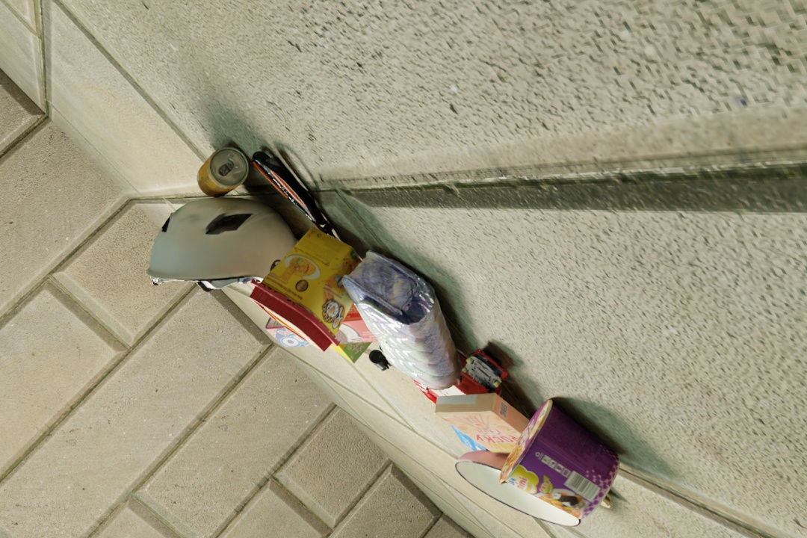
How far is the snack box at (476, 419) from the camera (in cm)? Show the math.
Edges: (438, 397), (511, 451)
True span: about 11.8 cm
Span in the image = sqrt((511 - 438)^2 + (451 - 397)^2) = 91 px
Focal length: about 690 px
Distance from the camera = focal length * true span / span in the image = 690 * 11.8 / 91 = 89.5 cm
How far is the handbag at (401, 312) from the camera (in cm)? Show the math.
Edges: (367, 252), (447, 388)
True span: about 19.9 cm
Span in the image = sqrt((447 - 367)^2 + (388 - 252)^2) = 158 px
Distance from the camera = focal length * true span / span in the image = 690 * 19.9 / 158 = 86.9 cm
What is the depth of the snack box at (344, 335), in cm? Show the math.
Edges: (281, 326), (364, 322)
True span: about 12.7 cm
Span in the image = sqrt((364 - 281)^2 + (326 - 322)^2) = 83 px
Distance from the camera = focal length * true span / span in the image = 690 * 12.7 / 83 = 105.6 cm
